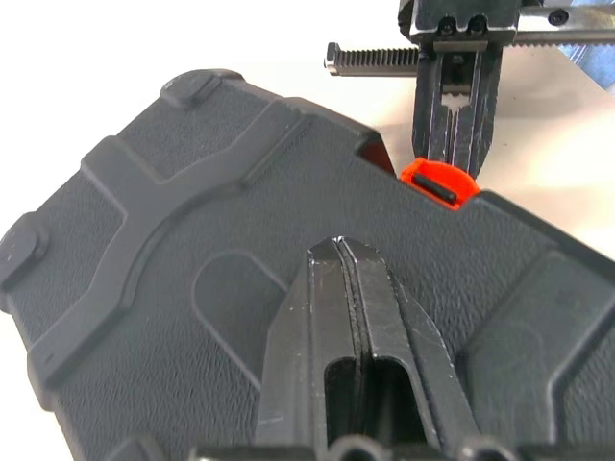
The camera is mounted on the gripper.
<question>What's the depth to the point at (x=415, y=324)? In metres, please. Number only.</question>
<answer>0.066</answer>
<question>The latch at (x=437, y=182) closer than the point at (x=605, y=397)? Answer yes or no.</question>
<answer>No</answer>
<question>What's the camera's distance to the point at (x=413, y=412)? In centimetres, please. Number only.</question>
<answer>5.5</answer>
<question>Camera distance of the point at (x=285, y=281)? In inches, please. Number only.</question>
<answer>4.3</answer>
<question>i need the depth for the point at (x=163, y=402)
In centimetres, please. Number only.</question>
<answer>10.6</answer>
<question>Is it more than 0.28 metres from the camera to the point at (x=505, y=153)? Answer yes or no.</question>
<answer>No</answer>
